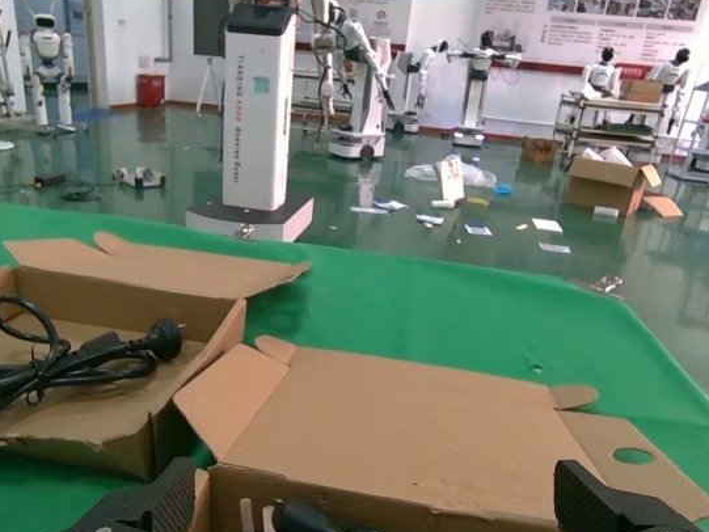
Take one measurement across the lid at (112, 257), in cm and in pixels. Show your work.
Physical span ≈ 31.0 cm
Endpoints: (7, 242), (283, 283)
Apparent span = √((283 − 7)² + (283 − 242)²) = 279 px
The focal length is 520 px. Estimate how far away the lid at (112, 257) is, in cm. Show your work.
Depth = focal length × physical span ÷ apparent span = 520 × 31.0 ÷ 279 = 57.8 cm
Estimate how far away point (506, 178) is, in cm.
522.2
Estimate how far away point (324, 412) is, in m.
0.38
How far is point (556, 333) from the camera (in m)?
0.59
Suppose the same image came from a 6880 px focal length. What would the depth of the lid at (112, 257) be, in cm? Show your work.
Depth = focal length × physical span ÷ apparent span = 6880 × 31.0 ÷ 279 = 764.4 cm
